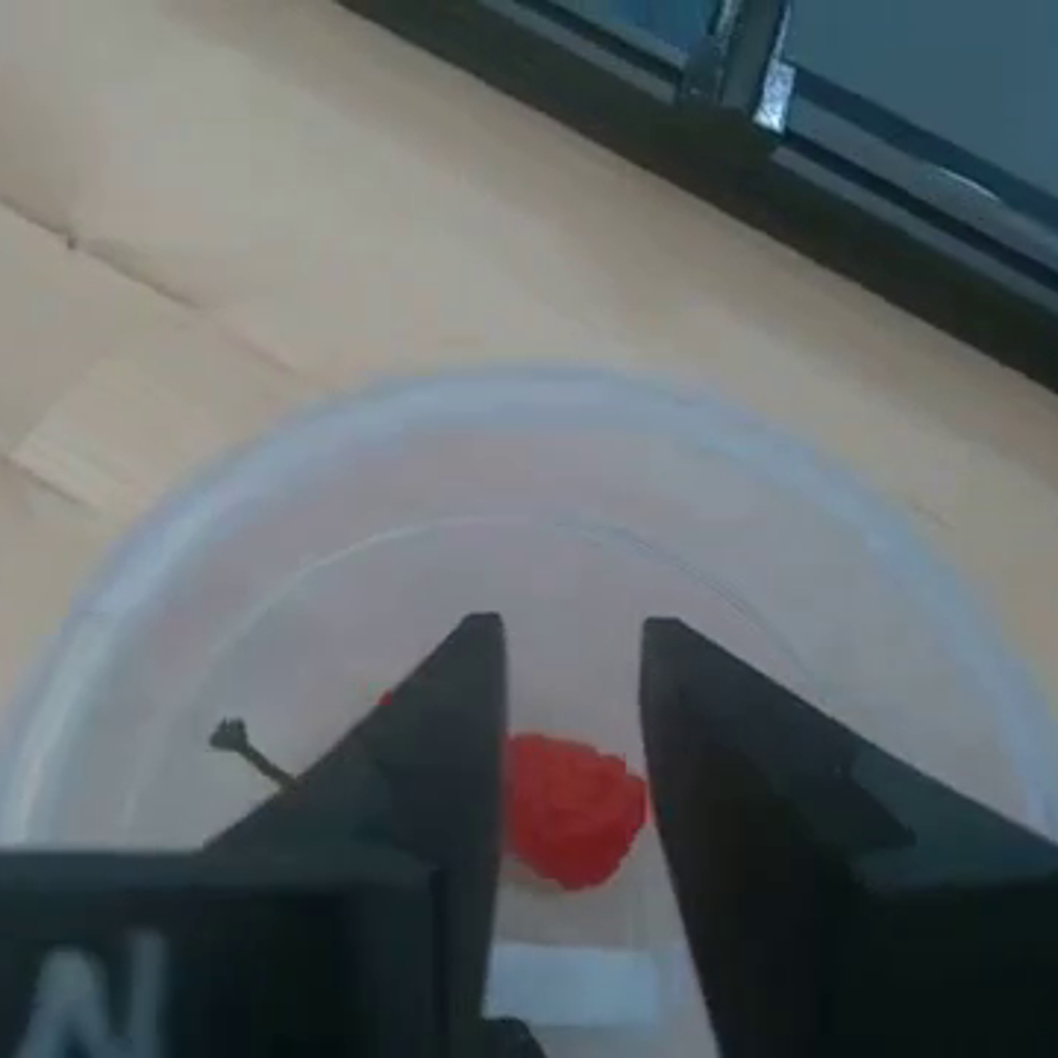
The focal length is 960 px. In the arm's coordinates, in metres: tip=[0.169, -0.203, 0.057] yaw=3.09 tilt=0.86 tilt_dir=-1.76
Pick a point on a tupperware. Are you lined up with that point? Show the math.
Tupperware: at (280, 589)
Going straight down, the gripper lands at: (500, 784)
Gap right in the image ~ -0.039 m
Gap up in the image ~ 0.036 m
Image right, in the arm's axes = (cos(yaw), sin(yaw)) = (cos(3.09), sin(3.09)) = (-0.999, 0.052)
Image up, in the arm's axes = (-sin(yaw), cos(yaw)) = (-0.052, -0.999)
Move = gap right * image right + gap up * image up = -0.039 * (-0.999, 0.052) + 0.036 * (-0.052, -0.999) = (0.037, -0.038) m
New position = tip + move = (0.169, -0.203) + (0.037, -0.038) = (0.206, -0.241) m
Distance to move = sqrt(0.037**2 + (-0.038)**2) = 0.053 m
Lined up (within 0.02 m)? 0.053 >= 0.02, so no
